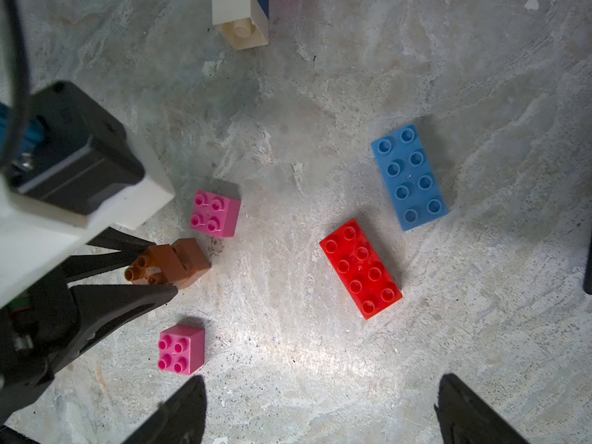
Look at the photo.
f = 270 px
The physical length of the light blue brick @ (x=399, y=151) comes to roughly 61 mm.
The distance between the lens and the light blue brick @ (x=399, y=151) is 182 mm.
